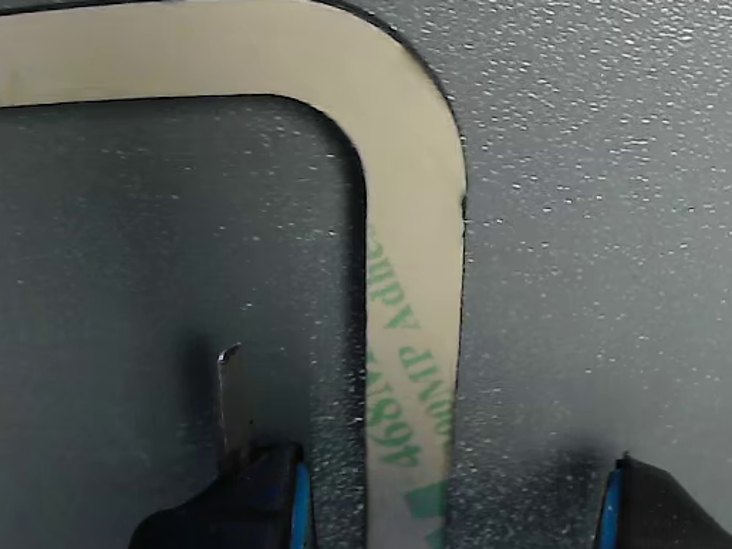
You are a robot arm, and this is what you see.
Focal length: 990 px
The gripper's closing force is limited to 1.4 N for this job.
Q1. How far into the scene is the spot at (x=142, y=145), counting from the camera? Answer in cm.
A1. 11.2cm

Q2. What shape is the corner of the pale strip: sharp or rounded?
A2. A rounded corner

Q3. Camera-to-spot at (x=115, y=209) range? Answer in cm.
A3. 11.6cm

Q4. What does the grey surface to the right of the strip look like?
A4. It has a bumpy, speckled texture with small shiny highlights.

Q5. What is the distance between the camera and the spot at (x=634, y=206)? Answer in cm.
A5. 11.2cm

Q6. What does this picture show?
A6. A close-up of a beige strip with a curved bend and green printing, lying on a grey speckled surface, with dark gripper fingers with blue parts at the bottom edge.

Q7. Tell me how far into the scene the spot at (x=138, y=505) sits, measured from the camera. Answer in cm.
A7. 13.6cm

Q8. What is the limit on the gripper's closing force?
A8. The closing force is limited to 1.4 N.

